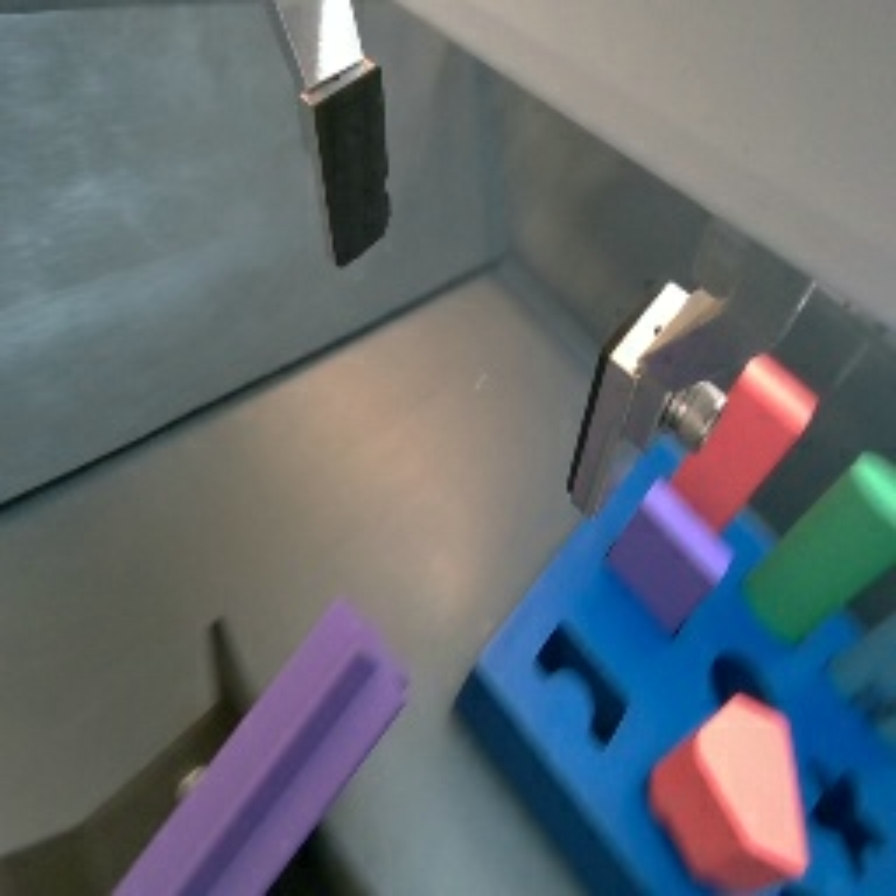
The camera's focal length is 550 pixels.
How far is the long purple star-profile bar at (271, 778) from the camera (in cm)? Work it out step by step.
Physical size ≈ 4.5 cm
Edges: (225, 743), (320, 815)
Size in pixels = √((320 - 225)² + (815 - 743)²) = 119 px
Distance = focal length · physical size / size in pixels = 550 · 4.5 / 119 = 20.8 cm
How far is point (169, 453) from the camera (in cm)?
37.1
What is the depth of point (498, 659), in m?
0.30
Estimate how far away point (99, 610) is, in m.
0.31
